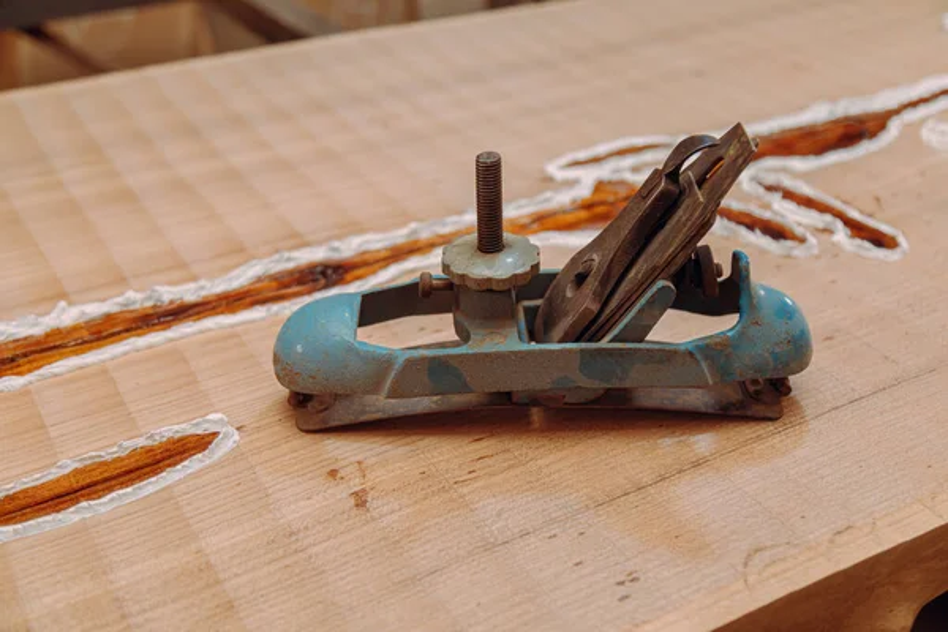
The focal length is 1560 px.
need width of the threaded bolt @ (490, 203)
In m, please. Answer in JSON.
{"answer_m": 0.012}
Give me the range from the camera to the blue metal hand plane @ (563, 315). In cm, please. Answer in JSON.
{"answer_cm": 75.2}
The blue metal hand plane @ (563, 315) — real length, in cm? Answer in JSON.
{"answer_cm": 24.6}
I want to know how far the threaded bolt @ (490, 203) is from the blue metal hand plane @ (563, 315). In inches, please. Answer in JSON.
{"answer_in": 2.6}
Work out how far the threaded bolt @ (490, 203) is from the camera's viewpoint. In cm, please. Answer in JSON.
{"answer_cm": 73.1}
